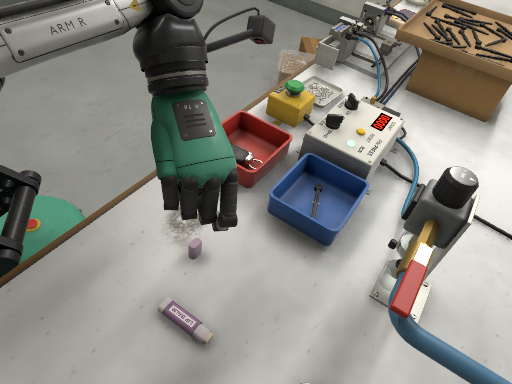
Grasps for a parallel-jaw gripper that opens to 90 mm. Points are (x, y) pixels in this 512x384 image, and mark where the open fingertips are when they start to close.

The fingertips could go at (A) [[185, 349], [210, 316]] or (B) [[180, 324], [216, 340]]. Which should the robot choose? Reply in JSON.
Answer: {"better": "A", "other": "finger_hits_object"}

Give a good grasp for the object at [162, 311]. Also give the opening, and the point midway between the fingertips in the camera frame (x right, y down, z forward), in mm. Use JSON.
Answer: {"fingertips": [[173, 337], [196, 310]], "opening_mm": 41, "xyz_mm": [-80, 149, 434]}

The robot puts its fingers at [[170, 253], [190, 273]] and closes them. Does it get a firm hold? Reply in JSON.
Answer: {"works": false, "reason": "misses"}

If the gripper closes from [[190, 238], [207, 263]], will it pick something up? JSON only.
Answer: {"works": true}

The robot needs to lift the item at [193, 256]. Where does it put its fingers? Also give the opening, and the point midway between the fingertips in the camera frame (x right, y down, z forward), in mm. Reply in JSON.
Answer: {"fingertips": [[185, 244], [205, 258]], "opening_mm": 34, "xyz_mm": [-79, 78, 500]}

